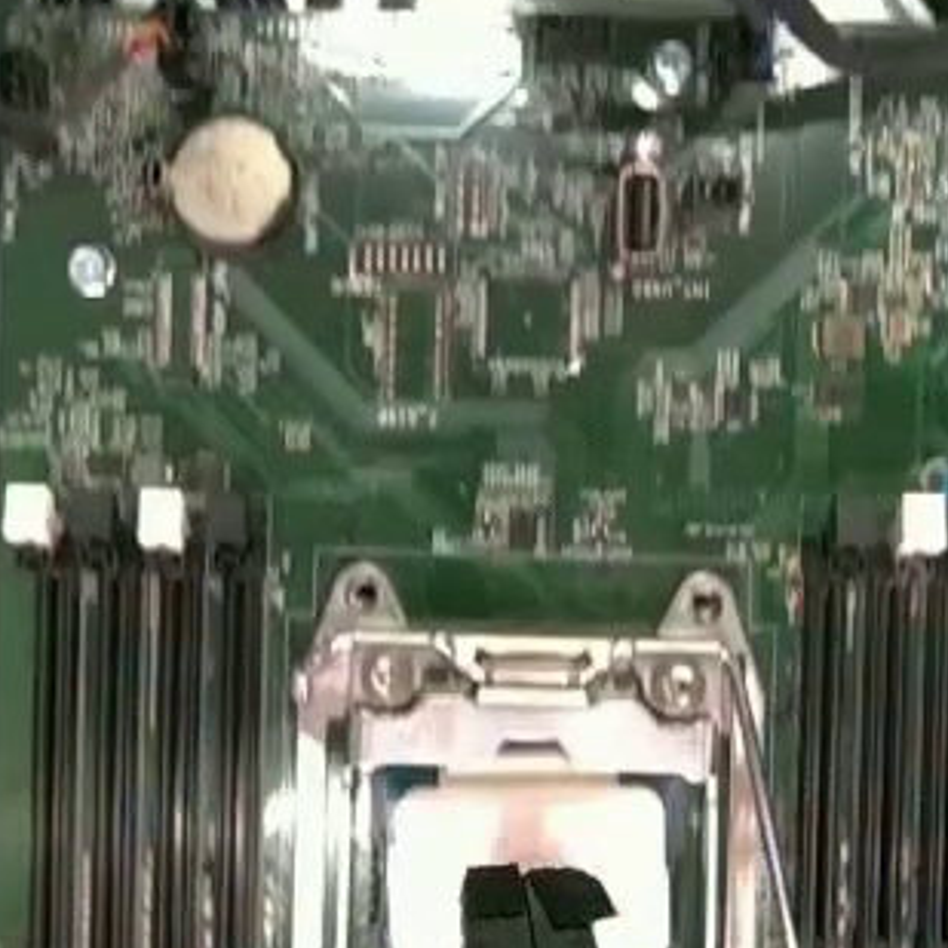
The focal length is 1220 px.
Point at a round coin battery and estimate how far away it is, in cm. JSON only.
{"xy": [228, 182], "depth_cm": 19.4}
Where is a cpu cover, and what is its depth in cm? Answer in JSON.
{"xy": [323, 845], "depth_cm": 19.7}
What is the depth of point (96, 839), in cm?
19.8
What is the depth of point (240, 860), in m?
0.198
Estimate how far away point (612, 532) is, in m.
0.199
